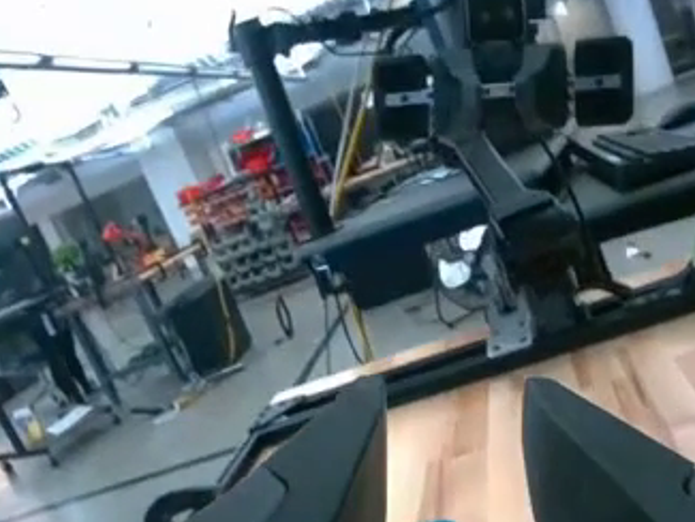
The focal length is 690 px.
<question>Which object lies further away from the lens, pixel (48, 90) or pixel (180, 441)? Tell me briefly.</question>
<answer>That would be pixel (48, 90).</answer>
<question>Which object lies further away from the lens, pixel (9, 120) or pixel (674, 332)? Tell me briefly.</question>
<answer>That would be pixel (9, 120).</answer>
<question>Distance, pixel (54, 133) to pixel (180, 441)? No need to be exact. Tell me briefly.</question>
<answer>Somewhere around 8 ft.</answer>
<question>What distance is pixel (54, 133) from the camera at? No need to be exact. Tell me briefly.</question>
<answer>Depth: 15 ft.</answer>
